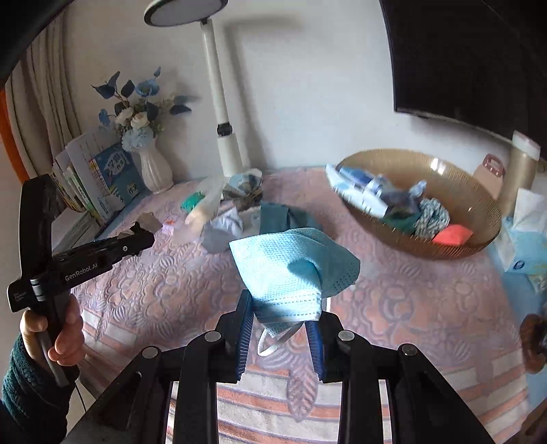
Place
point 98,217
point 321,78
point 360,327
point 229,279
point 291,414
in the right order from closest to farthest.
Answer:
point 291,414 → point 360,327 → point 229,279 → point 321,78 → point 98,217

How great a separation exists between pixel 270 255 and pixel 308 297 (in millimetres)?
29

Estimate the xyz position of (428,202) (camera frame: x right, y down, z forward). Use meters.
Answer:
(0.217, -0.057, 0.239)

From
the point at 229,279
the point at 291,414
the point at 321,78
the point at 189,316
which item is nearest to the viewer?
the point at 291,414

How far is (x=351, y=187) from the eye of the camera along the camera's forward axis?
0.660 feet

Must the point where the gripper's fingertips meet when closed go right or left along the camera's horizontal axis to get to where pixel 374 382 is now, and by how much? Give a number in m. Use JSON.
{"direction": "right", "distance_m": 0.029}

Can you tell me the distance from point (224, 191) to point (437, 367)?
0.376 meters

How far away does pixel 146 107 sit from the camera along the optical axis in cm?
38.6

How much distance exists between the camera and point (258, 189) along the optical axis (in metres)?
0.369

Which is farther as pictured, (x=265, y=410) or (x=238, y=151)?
(x=238, y=151)

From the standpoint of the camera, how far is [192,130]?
0.483 metres

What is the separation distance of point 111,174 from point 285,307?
69.6 cm

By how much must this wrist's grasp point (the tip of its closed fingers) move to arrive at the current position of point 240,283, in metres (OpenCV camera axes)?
(-0.044, 0.015, 0.123)

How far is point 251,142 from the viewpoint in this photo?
1.604ft

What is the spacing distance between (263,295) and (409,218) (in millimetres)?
236

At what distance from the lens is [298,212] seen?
28.7cm

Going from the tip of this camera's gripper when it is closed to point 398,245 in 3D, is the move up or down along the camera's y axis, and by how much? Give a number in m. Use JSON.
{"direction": "up", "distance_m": 0.033}

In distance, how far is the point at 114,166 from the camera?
0.497 m

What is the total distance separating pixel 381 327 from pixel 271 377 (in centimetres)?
11.5

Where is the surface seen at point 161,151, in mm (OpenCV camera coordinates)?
(-348, -279, 535)

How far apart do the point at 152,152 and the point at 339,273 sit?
1.989 ft

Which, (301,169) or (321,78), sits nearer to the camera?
(321,78)

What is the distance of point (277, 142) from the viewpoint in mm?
479

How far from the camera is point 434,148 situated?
38.1 centimetres

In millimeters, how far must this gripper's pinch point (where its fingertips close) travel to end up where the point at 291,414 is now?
108

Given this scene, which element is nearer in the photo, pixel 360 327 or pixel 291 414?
pixel 291 414

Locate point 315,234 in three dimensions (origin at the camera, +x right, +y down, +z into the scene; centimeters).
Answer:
(2.1, -0.4, 10.9)
